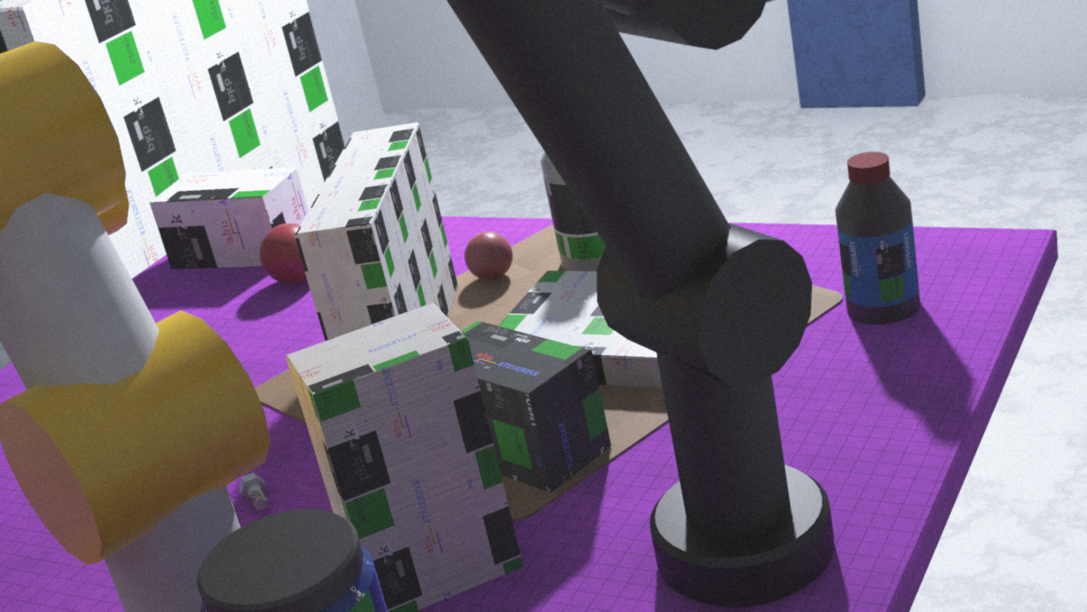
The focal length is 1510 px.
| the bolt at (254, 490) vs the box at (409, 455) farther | bolt |
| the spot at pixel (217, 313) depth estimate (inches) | 54.7 |
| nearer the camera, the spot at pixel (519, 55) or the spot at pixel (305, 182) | spot at pixel (519, 55) |
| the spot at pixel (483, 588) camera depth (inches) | 36.6 |
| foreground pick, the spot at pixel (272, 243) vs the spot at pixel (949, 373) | spot at pixel (949, 373) |
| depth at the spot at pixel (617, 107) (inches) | 28.6 |
